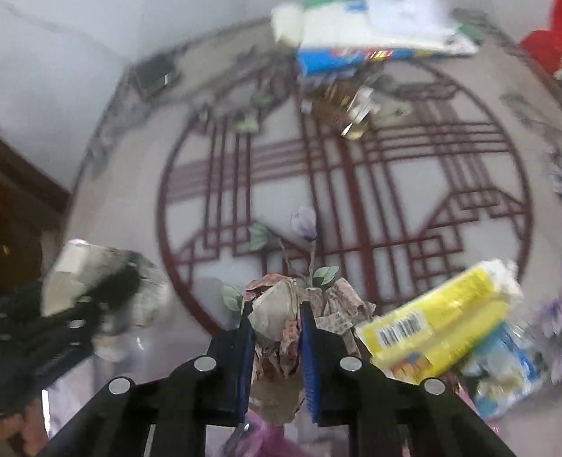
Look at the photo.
What's the range from the camera to the surface at (211, 130), in cm?
From where the picture was taken, the surface at (211, 130) is about 33.2 cm away.
What's the depth of the surface at (183, 74) in this frame, in cm?
In this image, the depth of the surface at (183, 74) is roughly 42.9 cm.
What's farther from the viewpoint: the surface at (201, 87) or the surface at (469, 150)?
For the surface at (201, 87) versus the surface at (469, 150), the deeper object is the surface at (201, 87).
